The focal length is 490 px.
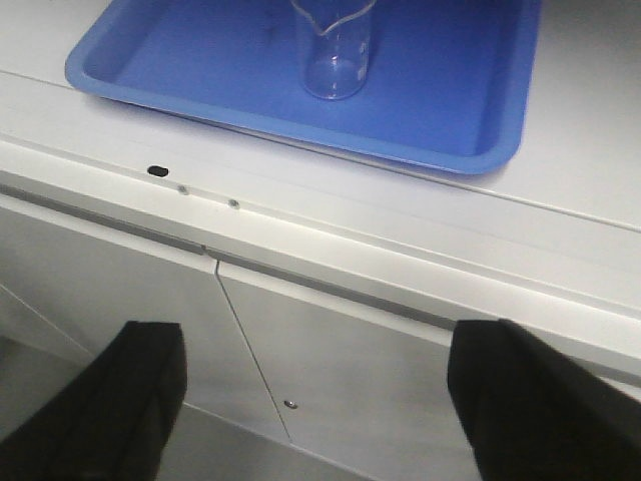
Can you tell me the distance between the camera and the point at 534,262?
301 mm

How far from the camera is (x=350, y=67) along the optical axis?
380 mm

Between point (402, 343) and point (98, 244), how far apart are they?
25.8 cm

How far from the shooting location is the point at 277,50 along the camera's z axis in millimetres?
415

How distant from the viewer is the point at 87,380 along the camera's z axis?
0.086 metres

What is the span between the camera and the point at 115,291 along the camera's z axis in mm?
515

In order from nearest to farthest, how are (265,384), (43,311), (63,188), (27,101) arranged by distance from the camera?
(63,188), (27,101), (265,384), (43,311)

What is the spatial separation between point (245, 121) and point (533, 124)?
0.206 metres

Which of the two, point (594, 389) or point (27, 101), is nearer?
point (594, 389)

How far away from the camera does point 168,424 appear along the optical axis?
9.9cm

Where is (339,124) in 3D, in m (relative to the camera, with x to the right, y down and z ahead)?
(0.015, -0.075, 0.377)

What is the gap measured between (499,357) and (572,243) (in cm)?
24.3

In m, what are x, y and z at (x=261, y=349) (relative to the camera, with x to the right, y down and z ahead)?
(-0.059, 0.129, 0.507)

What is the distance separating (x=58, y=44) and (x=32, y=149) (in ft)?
0.352

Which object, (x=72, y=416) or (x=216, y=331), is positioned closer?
(x=72, y=416)

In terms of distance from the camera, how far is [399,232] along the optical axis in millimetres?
316

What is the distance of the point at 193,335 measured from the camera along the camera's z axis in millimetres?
551

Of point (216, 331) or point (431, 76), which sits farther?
point (216, 331)

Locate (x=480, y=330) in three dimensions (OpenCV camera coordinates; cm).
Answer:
(3.3, 2.2, 10.3)

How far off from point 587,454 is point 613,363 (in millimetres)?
264

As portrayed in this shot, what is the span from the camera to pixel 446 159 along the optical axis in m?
0.327

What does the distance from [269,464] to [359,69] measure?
945 millimetres

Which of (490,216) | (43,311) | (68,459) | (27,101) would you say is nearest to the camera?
(68,459)
